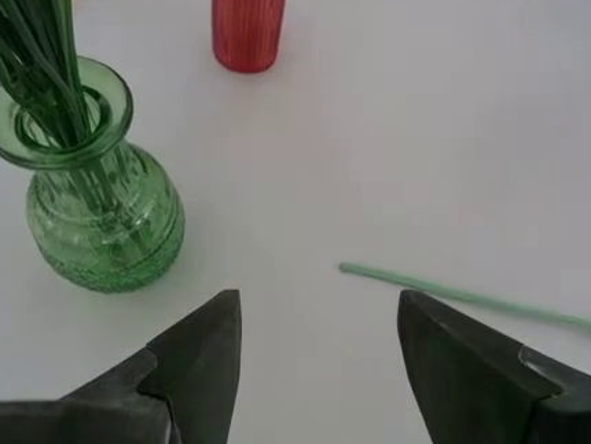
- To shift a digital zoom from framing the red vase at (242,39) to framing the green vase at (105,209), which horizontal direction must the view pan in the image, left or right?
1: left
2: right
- 1
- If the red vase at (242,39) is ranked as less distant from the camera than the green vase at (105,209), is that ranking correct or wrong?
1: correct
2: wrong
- 2
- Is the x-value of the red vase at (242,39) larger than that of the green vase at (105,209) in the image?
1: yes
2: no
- 1
